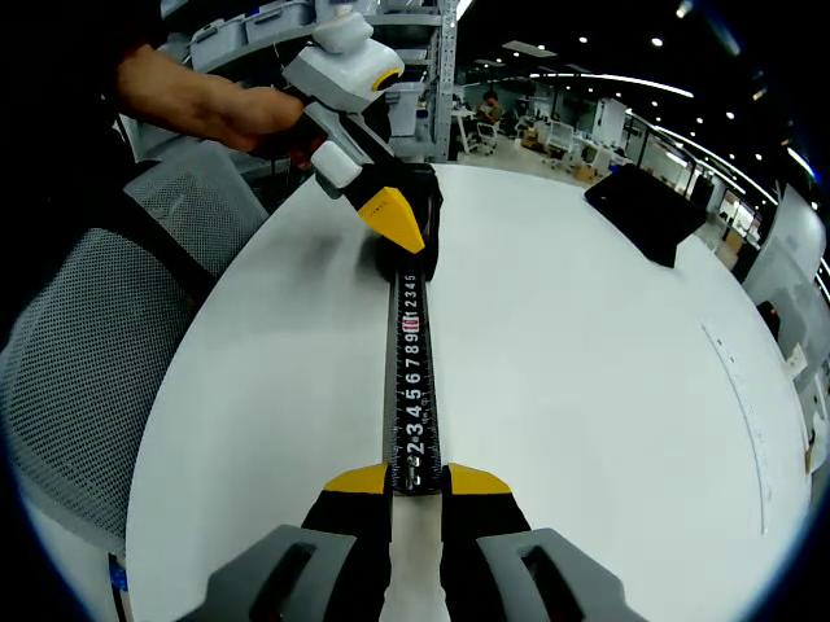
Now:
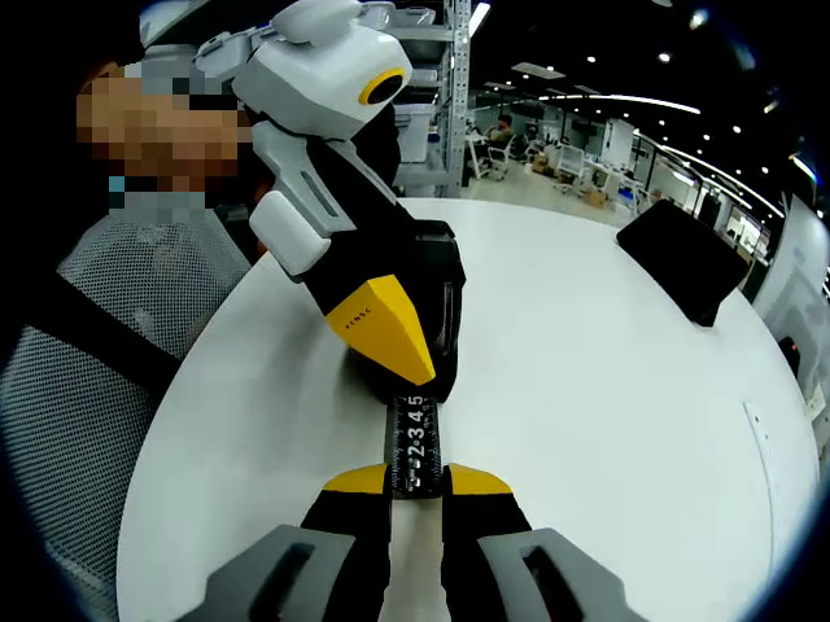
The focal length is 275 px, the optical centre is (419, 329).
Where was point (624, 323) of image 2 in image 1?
[581, 251]
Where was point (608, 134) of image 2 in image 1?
[600, 112]
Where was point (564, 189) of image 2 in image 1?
[553, 164]
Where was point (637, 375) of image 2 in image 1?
[589, 284]
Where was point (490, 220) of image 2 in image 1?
[471, 180]
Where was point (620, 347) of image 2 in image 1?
[575, 265]
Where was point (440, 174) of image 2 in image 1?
[427, 146]
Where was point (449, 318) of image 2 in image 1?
[432, 218]
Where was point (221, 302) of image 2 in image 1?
[245, 242]
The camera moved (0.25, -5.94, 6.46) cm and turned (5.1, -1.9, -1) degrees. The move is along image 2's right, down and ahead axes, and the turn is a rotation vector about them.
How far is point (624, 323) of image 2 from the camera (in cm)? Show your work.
In image 1: (581, 251)
Lens distortion: too large to triangulate
Estimated depth ≈ 21.9 cm
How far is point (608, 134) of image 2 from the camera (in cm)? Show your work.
In image 1: (600, 112)
Lens distortion: too large to triangulate
Estimated depth ≈ 303.8 cm
